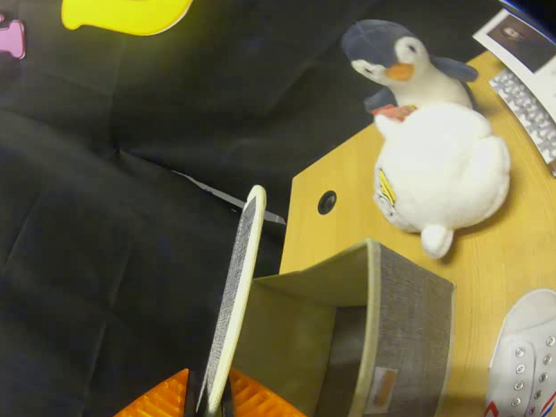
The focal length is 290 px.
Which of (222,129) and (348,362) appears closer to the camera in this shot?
(348,362)

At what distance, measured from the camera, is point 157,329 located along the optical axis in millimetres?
797

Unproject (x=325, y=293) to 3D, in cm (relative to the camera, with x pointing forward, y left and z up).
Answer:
(35.8, -6.4, -12.0)

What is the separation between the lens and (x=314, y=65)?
0.54 m

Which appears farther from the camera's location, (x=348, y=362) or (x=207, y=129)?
(x=207, y=129)

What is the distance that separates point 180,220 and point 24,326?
0.67m

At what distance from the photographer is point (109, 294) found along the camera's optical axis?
0.77 m

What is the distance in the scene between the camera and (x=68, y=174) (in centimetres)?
84.2

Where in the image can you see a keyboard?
[530,116]

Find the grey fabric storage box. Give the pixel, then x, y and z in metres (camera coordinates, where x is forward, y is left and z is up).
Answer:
(406, 332), at (0.199, -0.108, -0.103)

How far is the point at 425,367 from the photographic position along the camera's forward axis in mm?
211

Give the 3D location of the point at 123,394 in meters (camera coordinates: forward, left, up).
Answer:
(0.639, 0.449, -0.653)

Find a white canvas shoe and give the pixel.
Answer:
(523,385)

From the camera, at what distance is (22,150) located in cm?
78.2

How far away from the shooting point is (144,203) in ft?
3.08

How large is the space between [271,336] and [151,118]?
2.444ft

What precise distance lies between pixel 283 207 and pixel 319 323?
721 millimetres

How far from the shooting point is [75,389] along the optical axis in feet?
1.85

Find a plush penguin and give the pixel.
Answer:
(433,143)

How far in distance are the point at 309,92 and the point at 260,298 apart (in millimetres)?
510

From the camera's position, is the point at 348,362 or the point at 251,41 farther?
the point at 251,41
